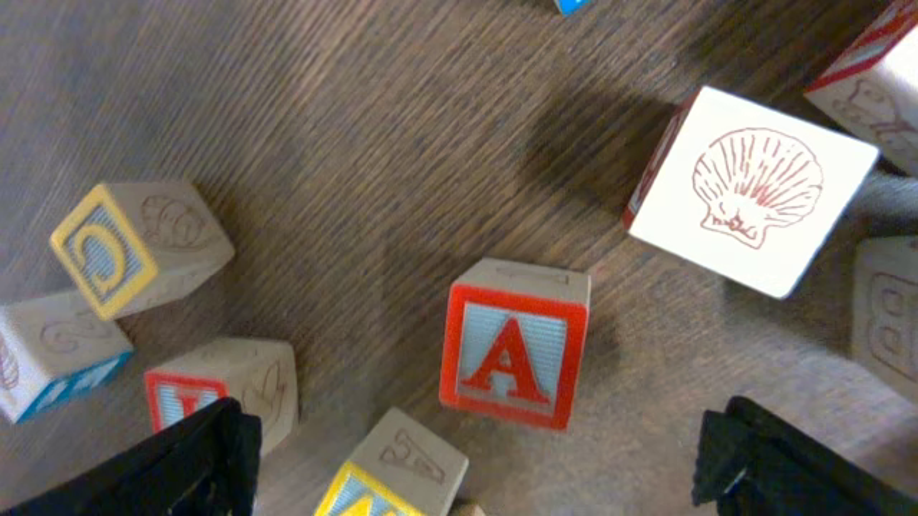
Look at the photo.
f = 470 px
Q: is it lined up with the yellow block at (109, 291) within 2 inches or not
A: nope
Q: gripper has to go right for the cube at (518, 313)?
A: yep
Q: Estimate how much forward motion is left before the fingertips draw even with the yellow block at (109, 291).
A: I'd say 1.8 inches.
Q: Given the gripper's current pointing direction, how far ahead of the fingertips is the cube at (518, 313)?
A: The cube at (518, 313): 0.5 inches.
